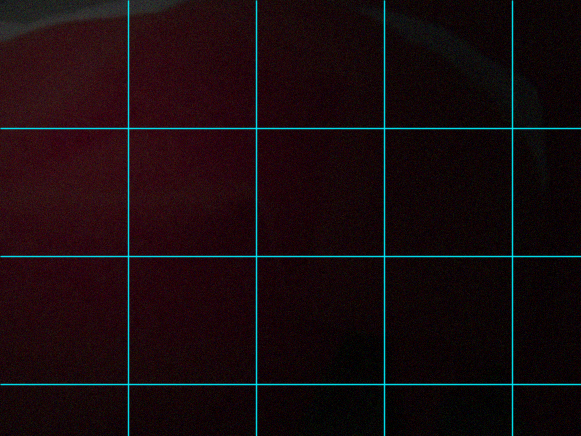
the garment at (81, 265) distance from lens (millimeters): 137
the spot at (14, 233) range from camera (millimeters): 142
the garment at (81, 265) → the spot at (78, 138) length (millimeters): 32
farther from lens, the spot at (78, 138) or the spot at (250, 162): spot at (78, 138)
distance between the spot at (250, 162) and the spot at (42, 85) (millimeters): 69
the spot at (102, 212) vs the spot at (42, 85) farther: spot at (42, 85)
